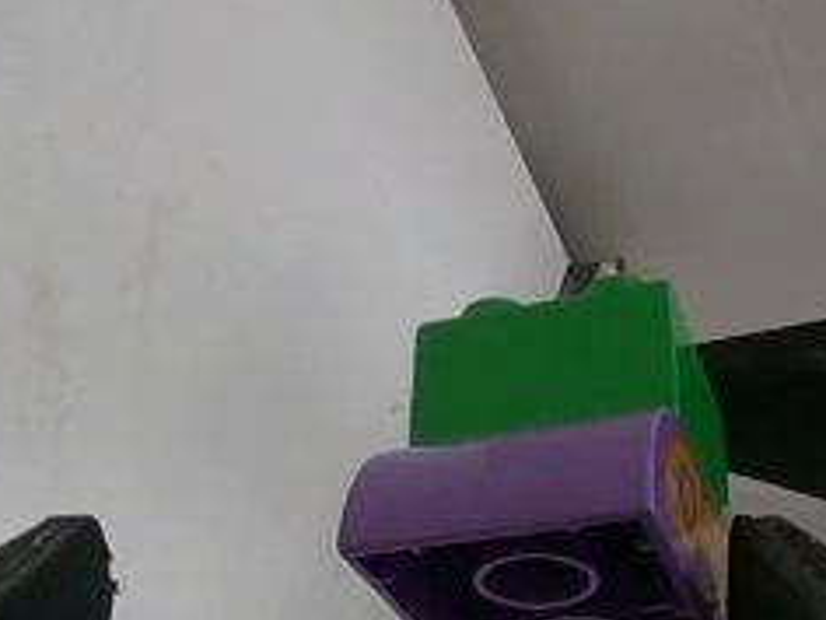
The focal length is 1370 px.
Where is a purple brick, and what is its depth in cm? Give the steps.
Location: (547, 558)
Edge pixels: (404, 614), (719, 566)
Size in the image = √((719 − 404)² + (614 − 566)²) = 319 px
Physical size ≈ 3.4 cm
Depth = focal length × physical size / size in the image = 1370 × 3.4 / 319 = 14.6 cm
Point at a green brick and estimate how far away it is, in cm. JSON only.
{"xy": [502, 366], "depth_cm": 15.9}
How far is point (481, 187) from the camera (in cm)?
72.6
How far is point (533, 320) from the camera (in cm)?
16.2
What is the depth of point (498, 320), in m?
0.16
